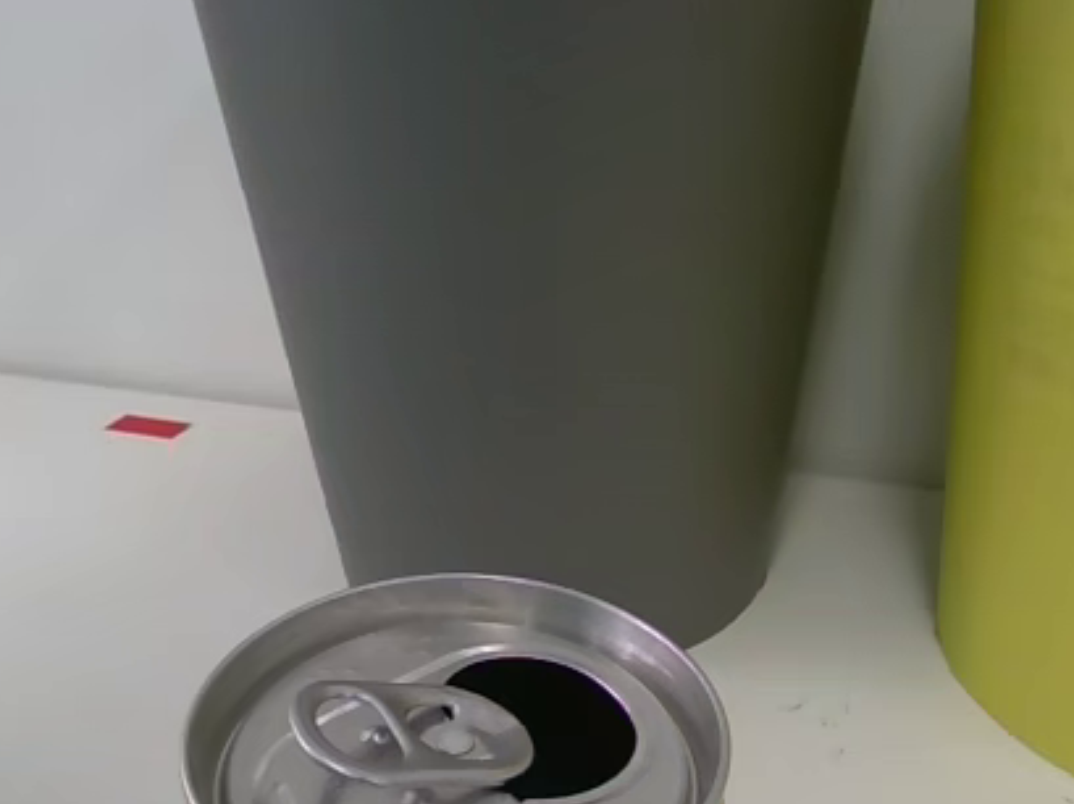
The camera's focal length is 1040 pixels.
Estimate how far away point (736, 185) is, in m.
0.253
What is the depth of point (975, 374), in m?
0.269
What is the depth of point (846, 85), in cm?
26.8
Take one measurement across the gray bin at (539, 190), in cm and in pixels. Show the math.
Real size ≈ 17.0 cm
Edges: (221, 103), (828, 217)
Size in pixels = sqrt((828 - 221)^2 + (217 - 103)^2) = 618 px
